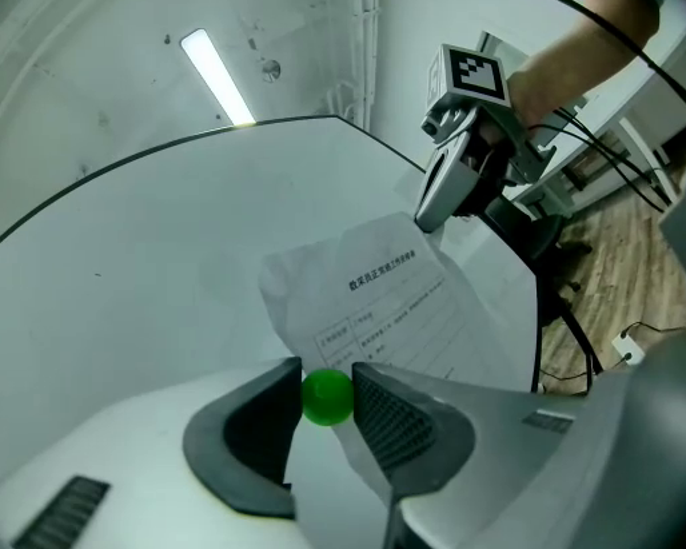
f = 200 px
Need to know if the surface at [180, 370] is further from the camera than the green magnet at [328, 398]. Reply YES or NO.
YES
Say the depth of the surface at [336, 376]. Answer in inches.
About 4.2 in from the camera.
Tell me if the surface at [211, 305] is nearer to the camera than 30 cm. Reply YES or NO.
YES
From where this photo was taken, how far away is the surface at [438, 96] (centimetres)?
15.3 cm, roughly.
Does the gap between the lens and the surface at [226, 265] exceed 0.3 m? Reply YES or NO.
NO
